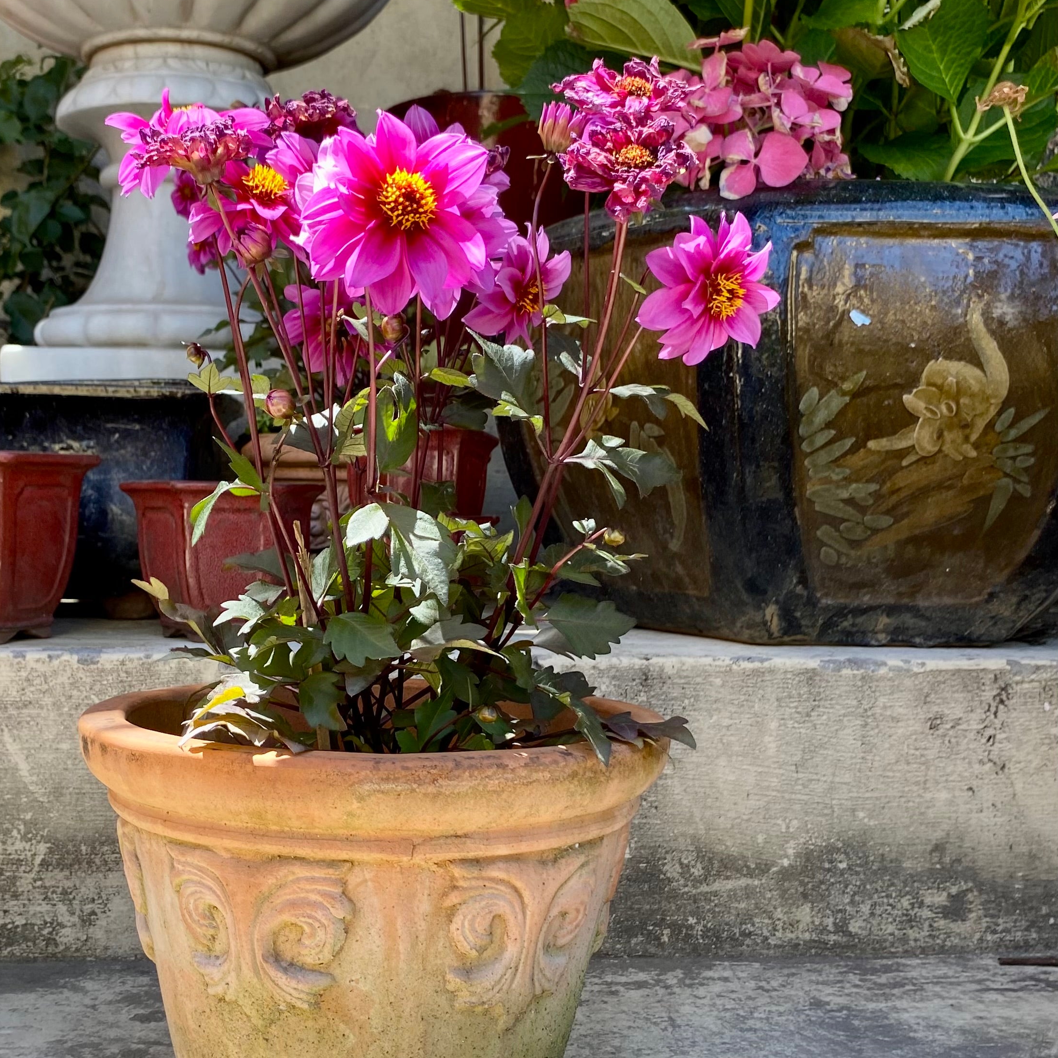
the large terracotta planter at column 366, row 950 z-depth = 119.8 centimetres
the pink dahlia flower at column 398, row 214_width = 9.6 centimetres
